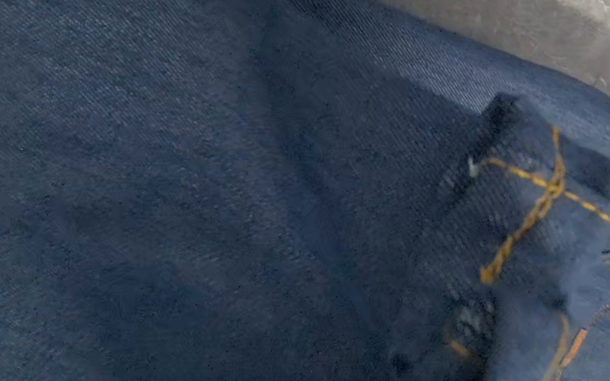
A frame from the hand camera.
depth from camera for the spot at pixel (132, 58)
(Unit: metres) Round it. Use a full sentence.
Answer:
The camera is separated from the spot at pixel (132, 58) by 0.16 m.
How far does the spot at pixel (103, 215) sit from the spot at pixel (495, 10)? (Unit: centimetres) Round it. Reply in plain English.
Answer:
Straight-line distance, the spot at pixel (495, 10) to the spot at pixel (103, 215): 16 cm.
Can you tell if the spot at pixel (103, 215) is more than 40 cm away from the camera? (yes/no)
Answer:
No.
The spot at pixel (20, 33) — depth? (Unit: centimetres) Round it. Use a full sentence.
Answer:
The camera sees the spot at pixel (20, 33) at a depth of 15 cm.
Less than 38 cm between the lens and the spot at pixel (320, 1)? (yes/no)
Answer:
Yes.
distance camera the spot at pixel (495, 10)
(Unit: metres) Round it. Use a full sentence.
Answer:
The camera sees the spot at pixel (495, 10) at a depth of 0.19 m.
